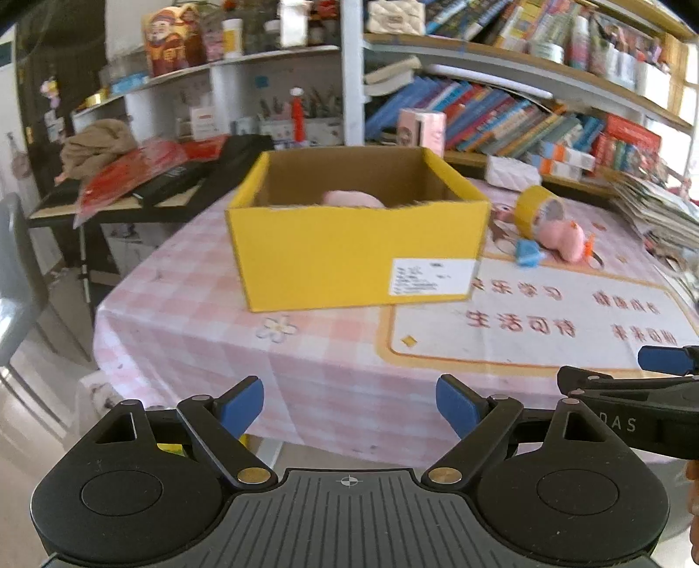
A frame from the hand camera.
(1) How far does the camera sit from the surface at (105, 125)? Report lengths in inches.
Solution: 30.8 in
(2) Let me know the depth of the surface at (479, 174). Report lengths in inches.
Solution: 28.0 in
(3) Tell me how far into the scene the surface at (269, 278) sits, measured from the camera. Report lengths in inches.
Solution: 12.1 in
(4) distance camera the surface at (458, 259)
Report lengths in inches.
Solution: 12.4 in
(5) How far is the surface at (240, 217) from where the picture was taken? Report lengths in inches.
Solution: 10.4 in
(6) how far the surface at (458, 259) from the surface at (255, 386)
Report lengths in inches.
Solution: 9.9 in
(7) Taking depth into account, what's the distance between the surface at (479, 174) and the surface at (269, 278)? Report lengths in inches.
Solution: 24.9 in
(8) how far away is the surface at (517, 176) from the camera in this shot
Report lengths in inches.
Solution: 23.9 in
